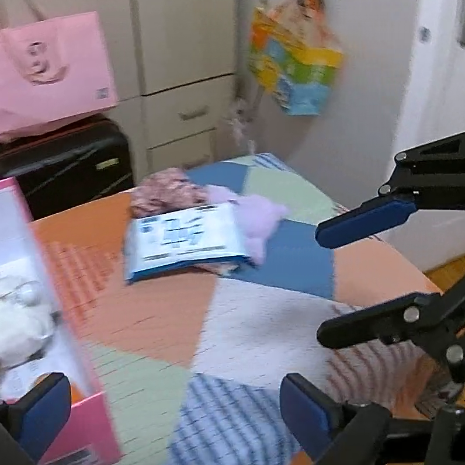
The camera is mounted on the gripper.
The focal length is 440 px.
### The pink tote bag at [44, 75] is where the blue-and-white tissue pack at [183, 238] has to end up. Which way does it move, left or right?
left

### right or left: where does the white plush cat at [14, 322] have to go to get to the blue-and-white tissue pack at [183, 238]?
right

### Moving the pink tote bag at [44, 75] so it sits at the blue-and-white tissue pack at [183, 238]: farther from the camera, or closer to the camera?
closer

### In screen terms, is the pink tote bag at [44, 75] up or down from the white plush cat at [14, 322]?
up

